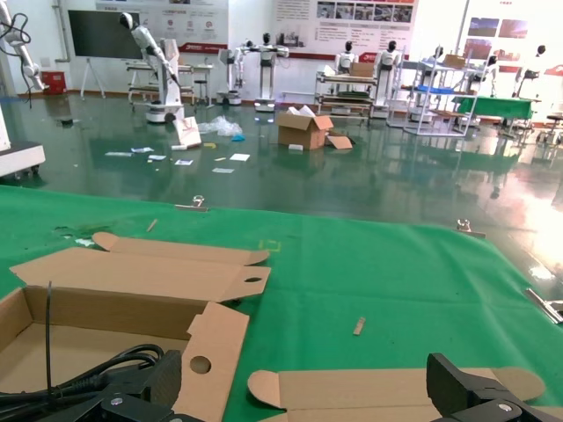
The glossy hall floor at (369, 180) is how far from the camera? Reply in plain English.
Roughly 3.24 metres.
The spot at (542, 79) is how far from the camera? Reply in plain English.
Roughly 4.89 metres.
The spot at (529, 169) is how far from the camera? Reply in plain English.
Roughly 3.80 metres.
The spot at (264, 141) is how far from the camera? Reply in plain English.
Roughly 4.24 metres.
